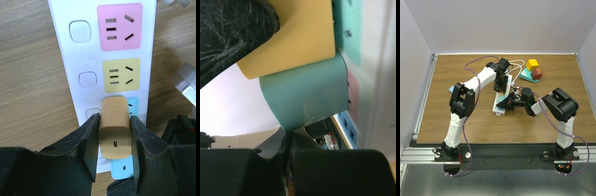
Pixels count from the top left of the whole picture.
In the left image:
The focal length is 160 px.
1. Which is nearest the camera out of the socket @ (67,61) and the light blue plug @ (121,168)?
socket
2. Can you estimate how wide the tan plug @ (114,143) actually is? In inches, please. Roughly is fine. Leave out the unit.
1
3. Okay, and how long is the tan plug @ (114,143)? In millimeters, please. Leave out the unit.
57
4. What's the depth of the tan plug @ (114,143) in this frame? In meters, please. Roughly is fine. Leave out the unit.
0.14
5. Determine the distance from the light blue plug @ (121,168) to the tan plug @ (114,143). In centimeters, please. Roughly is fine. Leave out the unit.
4
